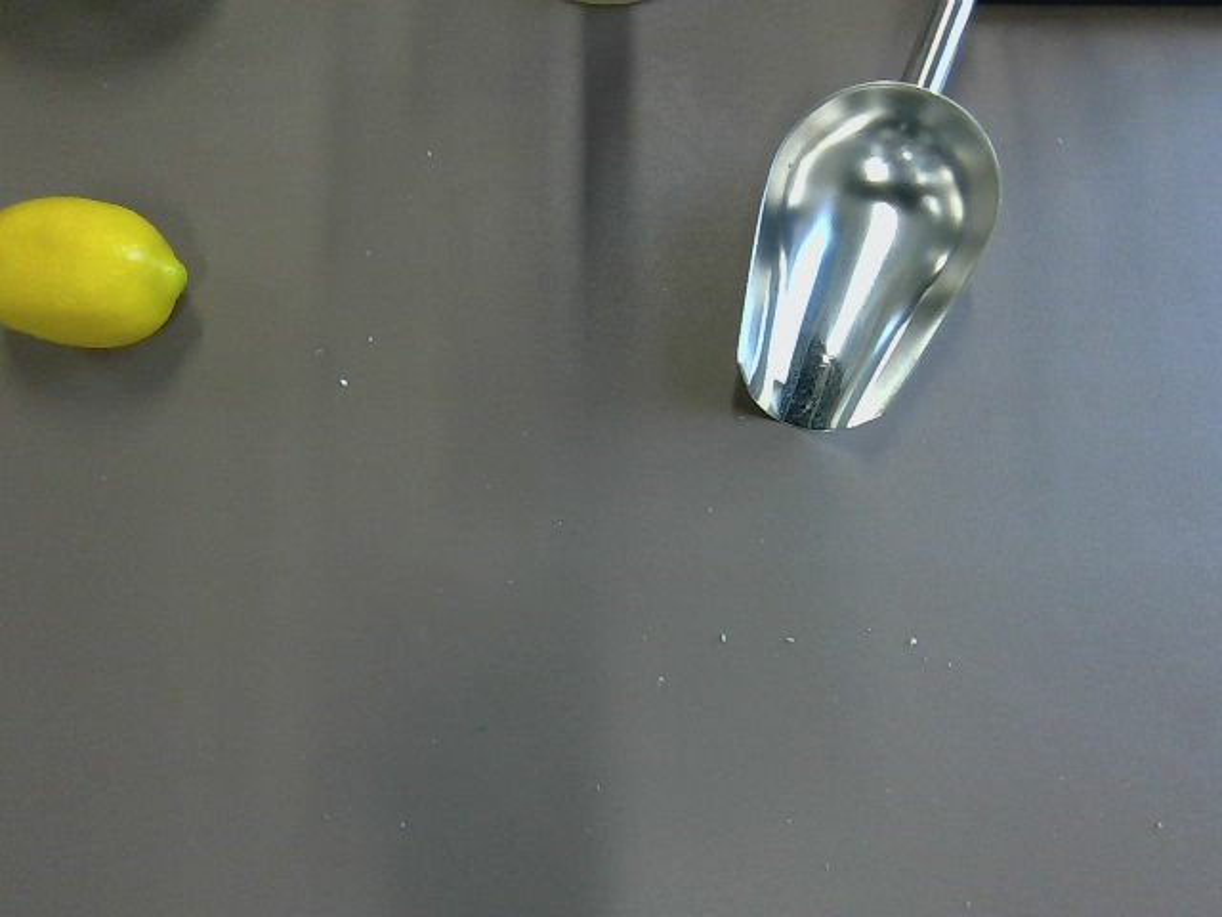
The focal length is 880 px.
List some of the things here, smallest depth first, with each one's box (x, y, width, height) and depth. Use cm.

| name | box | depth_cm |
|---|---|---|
| yellow lemon | [0, 197, 187, 151] | 36.0 |
| metal scoop | [737, 0, 264, 430] | 38.6 |

